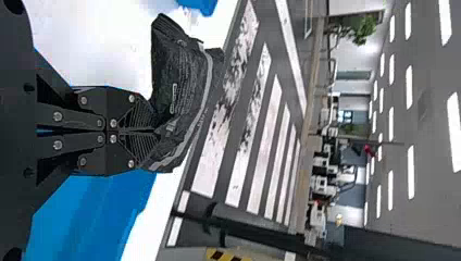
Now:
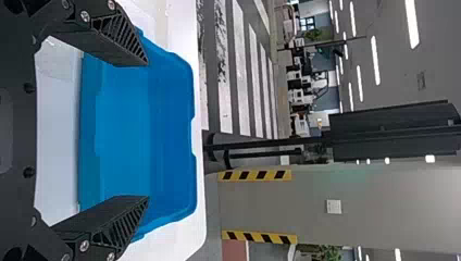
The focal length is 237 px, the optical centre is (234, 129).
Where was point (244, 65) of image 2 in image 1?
[270, 141]
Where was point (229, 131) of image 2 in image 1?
[236, 204]
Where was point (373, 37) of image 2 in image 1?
[411, 147]
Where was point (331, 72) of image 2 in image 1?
[360, 168]
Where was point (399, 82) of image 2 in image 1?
[437, 203]
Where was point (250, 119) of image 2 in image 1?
[262, 196]
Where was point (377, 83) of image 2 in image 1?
[410, 197]
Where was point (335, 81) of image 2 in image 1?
[364, 178]
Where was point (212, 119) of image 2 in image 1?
[219, 187]
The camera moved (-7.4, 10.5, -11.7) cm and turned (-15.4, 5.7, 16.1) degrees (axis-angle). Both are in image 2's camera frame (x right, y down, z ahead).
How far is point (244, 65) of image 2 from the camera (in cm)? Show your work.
Same point in image 1: (270, 141)
Lens distortion: small
With the camera's turn undone = (270, 141) rotated by (15.4, -5.7, -16.1) degrees = (240, 70)
Disparity in y = 70 - 65 = 5 px, too small to triangulate
Estimated depth ≈ 397.0 cm
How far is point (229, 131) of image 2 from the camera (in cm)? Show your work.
Same point in image 1: (236, 204)
Lens distortion: small
With the camera's turn undone = (236, 204) rotated by (15.4, -5.7, -16.1) degrees = (224, 139)
Disparity in y = 139 - 131 = 8 px, too small to triangulate
Estimated depth ≈ 311.2 cm
